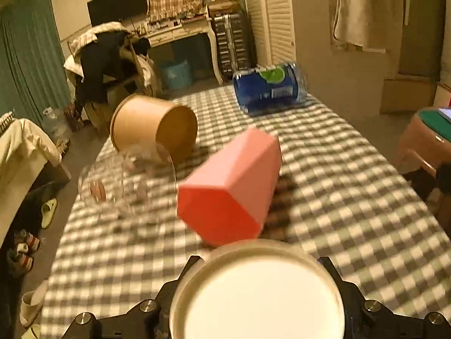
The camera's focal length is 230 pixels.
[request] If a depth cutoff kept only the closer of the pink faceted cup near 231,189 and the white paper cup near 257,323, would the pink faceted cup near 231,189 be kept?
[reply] no
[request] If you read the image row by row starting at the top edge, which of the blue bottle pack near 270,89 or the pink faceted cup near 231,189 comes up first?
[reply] the blue bottle pack
